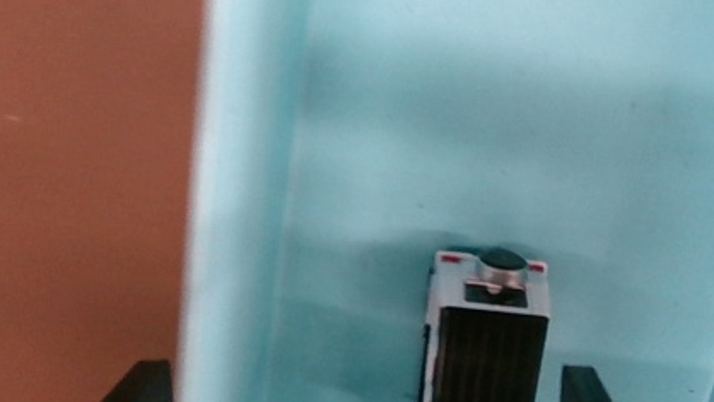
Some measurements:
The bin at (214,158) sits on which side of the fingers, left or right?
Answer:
left
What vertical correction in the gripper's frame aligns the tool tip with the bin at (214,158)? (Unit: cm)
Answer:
up by 5.0 centimeters
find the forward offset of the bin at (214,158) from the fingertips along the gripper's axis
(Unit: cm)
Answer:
4.5 centimeters
